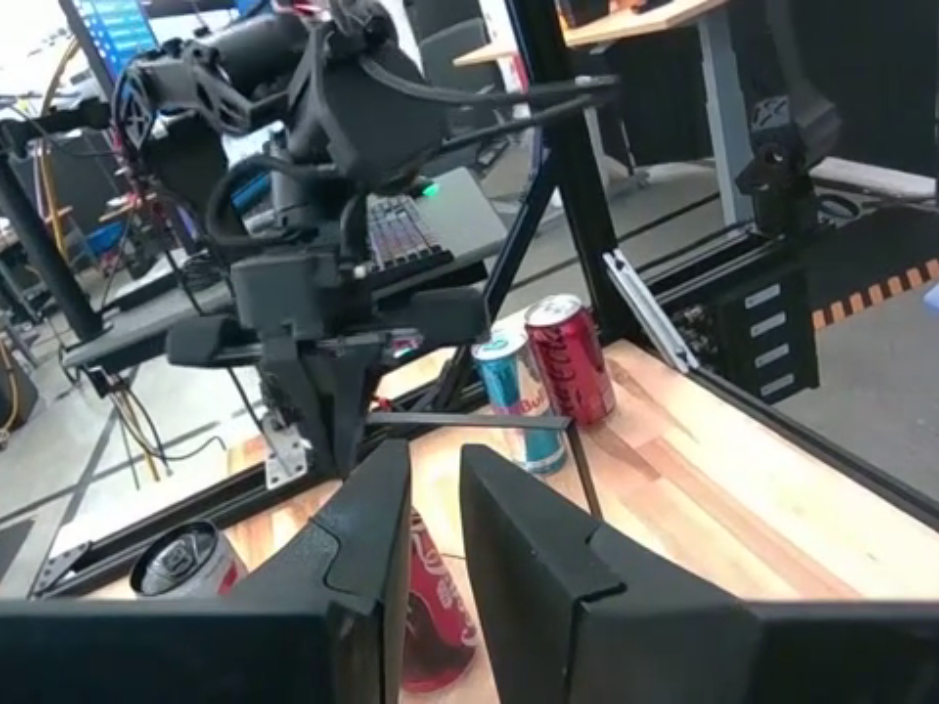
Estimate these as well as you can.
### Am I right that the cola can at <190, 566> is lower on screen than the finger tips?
yes

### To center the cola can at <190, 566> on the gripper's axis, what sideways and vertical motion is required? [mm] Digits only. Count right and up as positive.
(-112, -167)

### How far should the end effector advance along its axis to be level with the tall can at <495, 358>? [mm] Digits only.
414

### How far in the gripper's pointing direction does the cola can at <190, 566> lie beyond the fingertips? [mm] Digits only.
186

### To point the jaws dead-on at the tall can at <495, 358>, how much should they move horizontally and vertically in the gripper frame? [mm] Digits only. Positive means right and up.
(90, -130)

